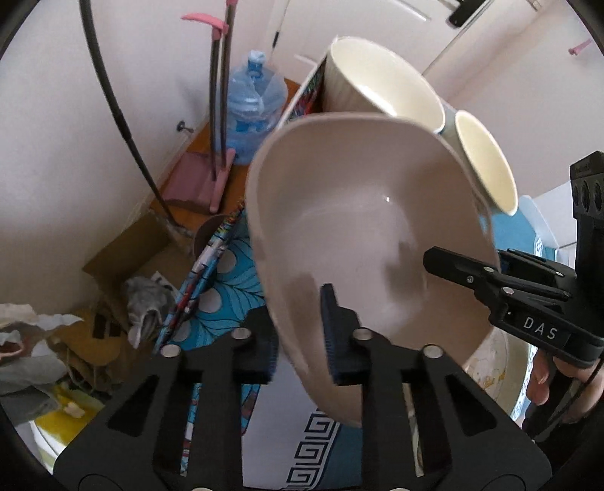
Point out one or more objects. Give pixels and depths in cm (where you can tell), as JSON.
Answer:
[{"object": "pink stand", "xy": [194, 181], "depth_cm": 84.9}, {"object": "beige squarish bowl", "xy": [362, 227], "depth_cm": 14.8}, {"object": "water jug", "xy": [253, 110]}]

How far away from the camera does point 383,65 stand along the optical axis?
16.5 centimetres

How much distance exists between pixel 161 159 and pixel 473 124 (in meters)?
0.922

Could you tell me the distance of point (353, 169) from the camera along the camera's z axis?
13.0cm

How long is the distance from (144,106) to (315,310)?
70.2 centimetres

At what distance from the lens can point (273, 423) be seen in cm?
9.6

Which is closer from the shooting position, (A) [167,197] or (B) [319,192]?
(B) [319,192]

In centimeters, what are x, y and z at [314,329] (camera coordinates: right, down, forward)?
(0.8, 5.0, 11.6)

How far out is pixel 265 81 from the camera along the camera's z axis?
0.573 metres

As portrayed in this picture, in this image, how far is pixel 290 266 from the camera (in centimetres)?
12.4

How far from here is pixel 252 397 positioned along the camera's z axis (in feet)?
0.329

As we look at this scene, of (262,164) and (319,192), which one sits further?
(319,192)

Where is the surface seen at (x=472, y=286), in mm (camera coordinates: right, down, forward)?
(96, 28, 100)

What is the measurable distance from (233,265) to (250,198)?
62 mm

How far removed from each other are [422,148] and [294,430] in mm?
184

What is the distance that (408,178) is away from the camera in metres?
0.140

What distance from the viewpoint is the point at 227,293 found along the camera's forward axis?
0.118m
